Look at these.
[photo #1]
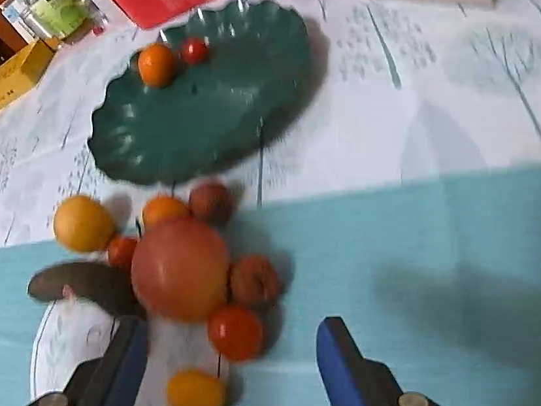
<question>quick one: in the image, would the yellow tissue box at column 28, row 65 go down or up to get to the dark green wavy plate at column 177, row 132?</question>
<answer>Down.</answer>
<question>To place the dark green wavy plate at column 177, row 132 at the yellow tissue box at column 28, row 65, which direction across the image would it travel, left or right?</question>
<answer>Left.</answer>
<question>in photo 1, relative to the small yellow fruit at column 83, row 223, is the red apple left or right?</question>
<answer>Right.</answer>
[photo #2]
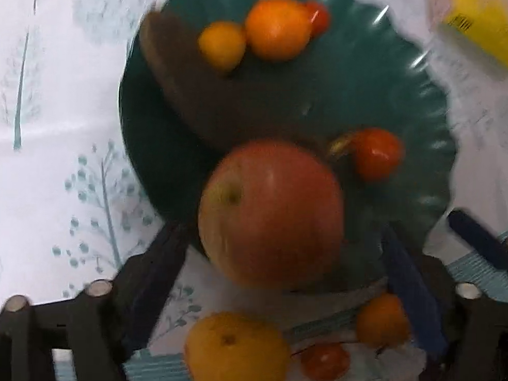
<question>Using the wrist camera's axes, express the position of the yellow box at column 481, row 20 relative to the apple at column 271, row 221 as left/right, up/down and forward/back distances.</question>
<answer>Right: 22.4 cm, up: 16.3 cm, forward: 16.3 cm.</answer>
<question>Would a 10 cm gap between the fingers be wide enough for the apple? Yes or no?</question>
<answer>Yes.</answer>
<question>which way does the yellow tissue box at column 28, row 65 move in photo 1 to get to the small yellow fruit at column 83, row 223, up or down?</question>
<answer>Down.</answer>
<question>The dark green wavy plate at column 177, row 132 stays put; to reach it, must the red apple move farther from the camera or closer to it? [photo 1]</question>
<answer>Farther.</answer>
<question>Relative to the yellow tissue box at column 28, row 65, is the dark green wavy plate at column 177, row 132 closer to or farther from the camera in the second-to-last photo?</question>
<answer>Closer.</answer>
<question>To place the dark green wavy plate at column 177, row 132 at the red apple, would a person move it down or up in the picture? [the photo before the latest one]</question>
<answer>Down.</answer>
